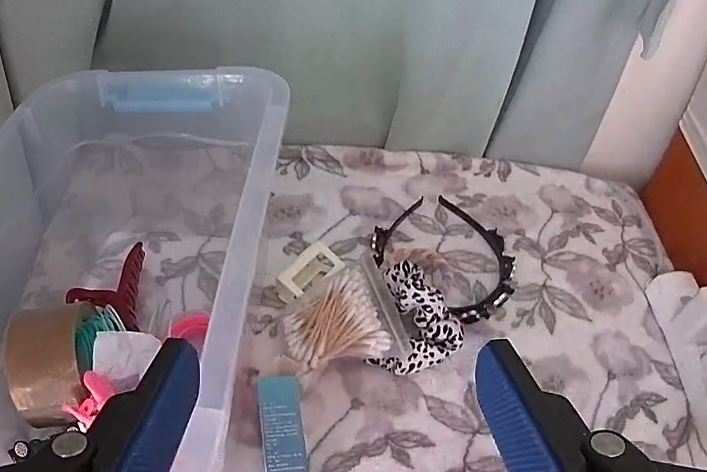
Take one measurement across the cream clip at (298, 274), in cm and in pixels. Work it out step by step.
Physical span ≈ 5.4 cm
Opposite edges: (279, 289), (331, 251)
Span in the image = √((331 − 279)² + (289 − 251)²) = 64 px
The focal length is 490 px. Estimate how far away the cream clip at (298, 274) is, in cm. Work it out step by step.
Depth = focal length × physical span ÷ span in the image = 490 × 5.4 ÷ 64 = 41.3 cm
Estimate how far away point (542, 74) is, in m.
0.43
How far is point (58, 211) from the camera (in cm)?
40.1
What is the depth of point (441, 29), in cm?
39.5
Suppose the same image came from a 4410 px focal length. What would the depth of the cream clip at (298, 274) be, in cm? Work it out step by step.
Depth = focal length × physical span ÷ span in the image = 4410 × 5.4 ÷ 64 = 372.1 cm
